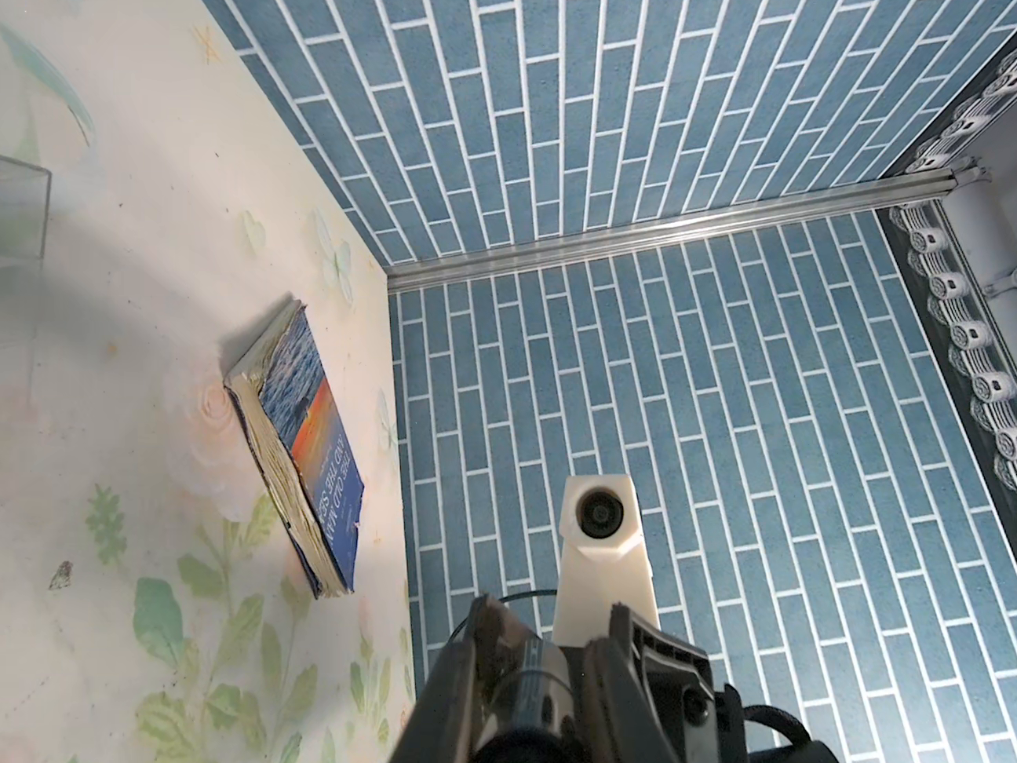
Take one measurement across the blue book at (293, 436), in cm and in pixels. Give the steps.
True span ≈ 22.6 cm
Edges: (260, 335), (346, 593)
Apparent span = √((346 − 260)² + (593 − 335)²) = 272 px
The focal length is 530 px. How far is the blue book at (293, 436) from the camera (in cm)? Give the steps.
Distance = focal length × true span / apparent span = 530 × 22.6 / 272 = 44.0 cm
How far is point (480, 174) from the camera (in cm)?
68.6
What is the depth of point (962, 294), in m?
0.82
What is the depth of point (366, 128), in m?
0.58
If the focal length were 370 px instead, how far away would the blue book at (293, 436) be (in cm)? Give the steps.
Distance = focal length × true span / apparent span = 370 × 22.6 / 272 = 30.7 cm
